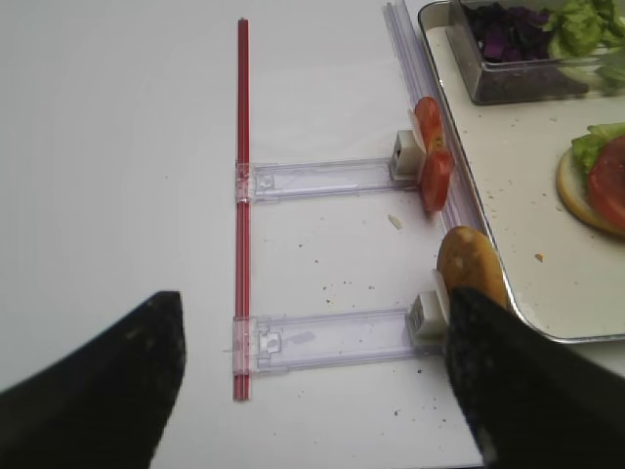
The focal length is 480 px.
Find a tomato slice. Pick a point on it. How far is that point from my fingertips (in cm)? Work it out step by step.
Where the fingertips would meet: pixel (317, 322), depth ≈ 12.1 cm
Tomato slice: pixel (439, 163), depth ≈ 34.8 cm
Ahead = object depth - fingertip depth = 34.8 - 12.1 = 22.7 cm
Right of the fingertips ≈ 9.1 cm
Down from the fingertips ≈ -6.3 cm
Distance = sqrt(ahead^2 + right^2 + down^2) = sqrt(22.7^2 + 9.1^2 + (-6.3)^2) = 25.3 cm
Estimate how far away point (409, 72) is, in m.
0.480
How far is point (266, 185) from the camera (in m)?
0.407
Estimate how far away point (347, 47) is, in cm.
50.5
